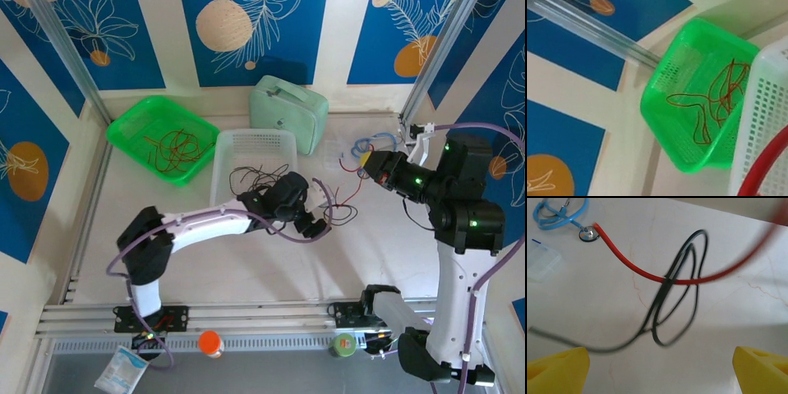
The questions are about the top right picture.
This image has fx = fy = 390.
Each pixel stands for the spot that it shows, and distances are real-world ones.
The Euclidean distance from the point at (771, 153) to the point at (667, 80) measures 89 cm.
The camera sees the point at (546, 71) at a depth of 96 cm.
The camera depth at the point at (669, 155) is 75 cm.
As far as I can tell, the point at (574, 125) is 96 cm from the camera.
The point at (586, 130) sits 98 cm from the camera.
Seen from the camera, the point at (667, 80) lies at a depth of 97 cm.
